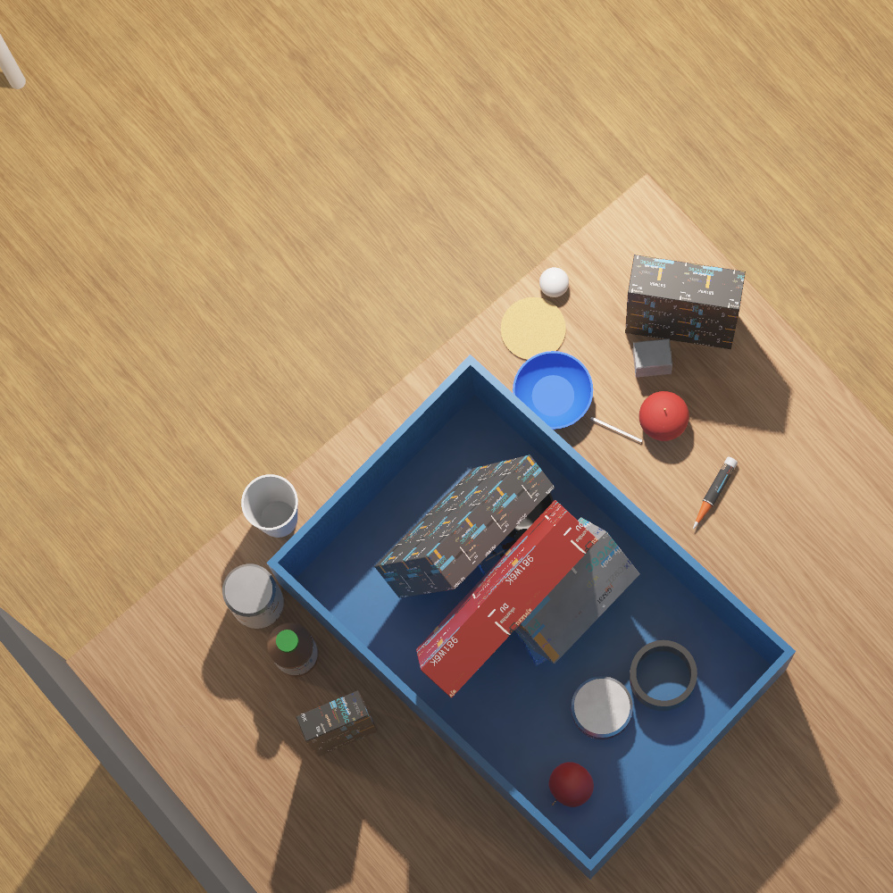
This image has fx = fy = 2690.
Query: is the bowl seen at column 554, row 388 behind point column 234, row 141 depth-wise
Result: no
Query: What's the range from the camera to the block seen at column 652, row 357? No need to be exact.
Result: ~380 cm
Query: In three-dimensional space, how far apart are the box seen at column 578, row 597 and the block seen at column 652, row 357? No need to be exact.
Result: ~39 cm
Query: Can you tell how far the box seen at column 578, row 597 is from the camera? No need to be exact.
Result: ~363 cm
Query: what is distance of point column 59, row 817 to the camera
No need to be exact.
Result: ~441 cm
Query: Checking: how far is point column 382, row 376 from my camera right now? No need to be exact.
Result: ~455 cm
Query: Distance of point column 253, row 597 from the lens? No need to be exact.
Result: ~369 cm
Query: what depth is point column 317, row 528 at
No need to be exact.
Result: ~368 cm
